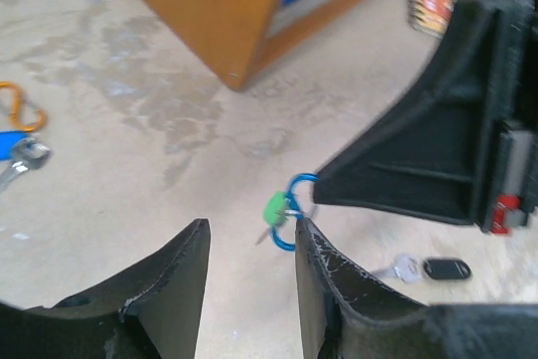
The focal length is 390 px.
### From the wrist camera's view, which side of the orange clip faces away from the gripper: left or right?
left

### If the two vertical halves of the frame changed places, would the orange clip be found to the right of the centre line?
yes

